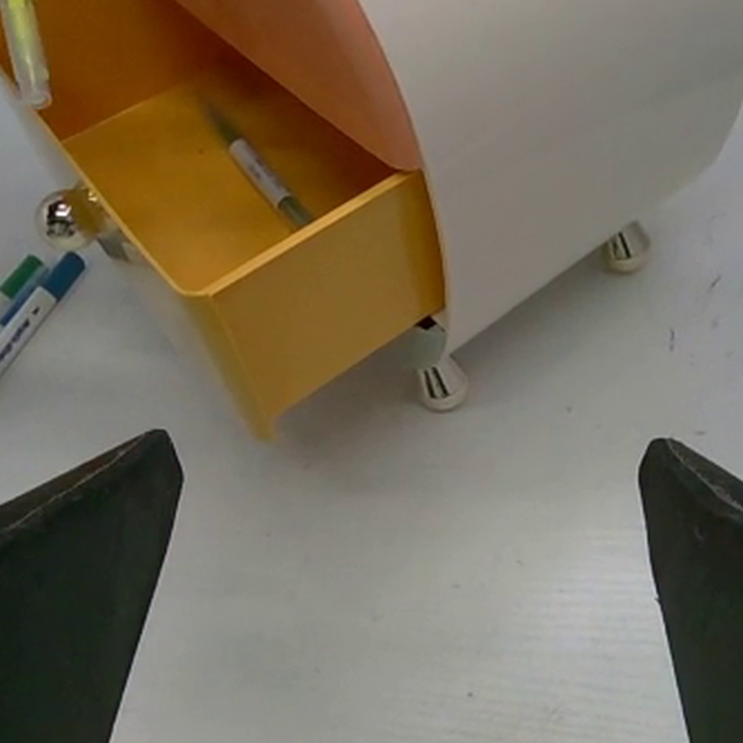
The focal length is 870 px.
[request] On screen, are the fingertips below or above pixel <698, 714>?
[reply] In the image, the fingertips are above pixel <698, 714>.
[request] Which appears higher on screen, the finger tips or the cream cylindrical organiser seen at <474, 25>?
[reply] In the image, the cream cylindrical organiser seen at <474, 25> appears higher than the finger tips.
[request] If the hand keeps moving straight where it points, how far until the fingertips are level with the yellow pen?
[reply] Measured along the approach axis, the fingertips are short of the yellow pen by 17.0 cm.
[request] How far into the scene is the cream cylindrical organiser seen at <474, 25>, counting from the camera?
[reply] Looking through the camera, the cream cylindrical organiser is about 26.1 cm away.
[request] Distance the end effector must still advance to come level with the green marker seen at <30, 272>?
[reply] The axial distance from the jaws to the green marker seen at <30, 272> is 27.6 cm.
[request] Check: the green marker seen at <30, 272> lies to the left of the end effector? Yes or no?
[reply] Yes.
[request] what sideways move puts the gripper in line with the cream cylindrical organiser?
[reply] The sideways correction needed to align the end effector with the cream cylindrical organiser is 1.5 cm right.
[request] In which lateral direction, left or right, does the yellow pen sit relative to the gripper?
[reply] To line up with the yellow pen, the gripper must shift left.
